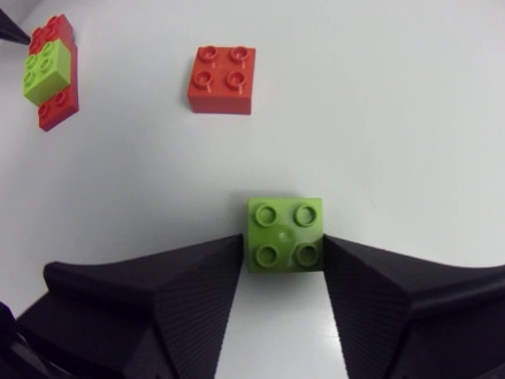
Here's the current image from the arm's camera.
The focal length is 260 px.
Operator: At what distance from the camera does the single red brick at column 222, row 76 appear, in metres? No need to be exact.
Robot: 0.12 metres
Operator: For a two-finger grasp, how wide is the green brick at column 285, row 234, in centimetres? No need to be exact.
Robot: 3 centimetres
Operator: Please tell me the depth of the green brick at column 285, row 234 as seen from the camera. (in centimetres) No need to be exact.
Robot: 10 centimetres
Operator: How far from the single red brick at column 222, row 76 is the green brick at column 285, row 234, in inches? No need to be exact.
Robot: 3 inches
